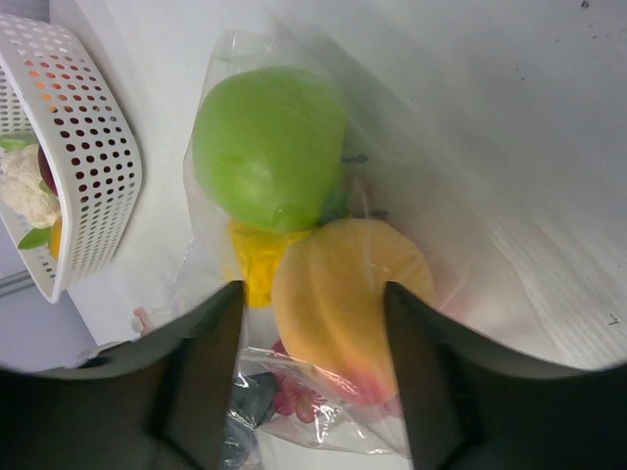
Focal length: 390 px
Seen from the camera, the surface at x=478, y=311 lies at a depth of 19 cm.
The distance between the camera and the surface at x=286, y=158 comes out to 15 cm.
The surface at x=286, y=158 lies at a distance from the surface at x=74, y=326 of about 91 cm.
Depth-wise, of the surface at x=74, y=326 and the surface at x=403, y=219, the nearer is the surface at x=403, y=219.
